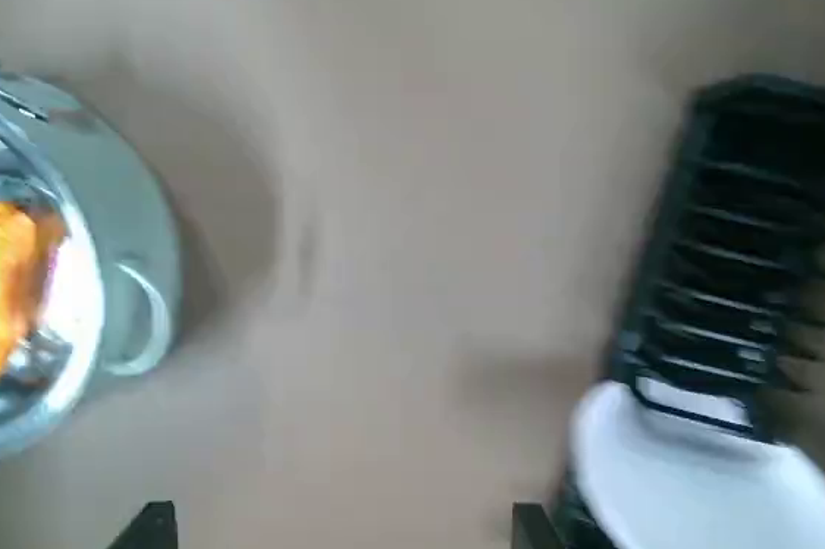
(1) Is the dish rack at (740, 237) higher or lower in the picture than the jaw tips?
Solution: higher
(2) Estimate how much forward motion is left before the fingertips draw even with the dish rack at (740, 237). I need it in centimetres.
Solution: 25.6
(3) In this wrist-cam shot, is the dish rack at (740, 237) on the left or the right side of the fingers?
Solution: right
